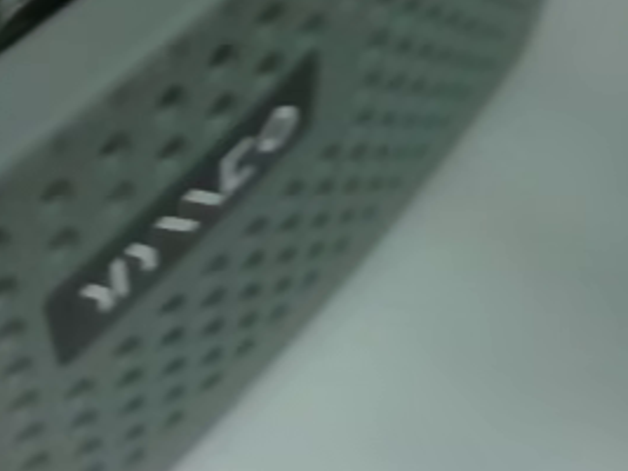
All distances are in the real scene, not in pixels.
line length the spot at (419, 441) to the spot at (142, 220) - 129 mm
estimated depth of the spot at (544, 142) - 361 mm
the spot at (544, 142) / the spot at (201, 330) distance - 143 mm
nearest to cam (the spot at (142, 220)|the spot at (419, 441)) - the spot at (142, 220)
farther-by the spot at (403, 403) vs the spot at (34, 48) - 161 mm
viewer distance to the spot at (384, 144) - 280 mm
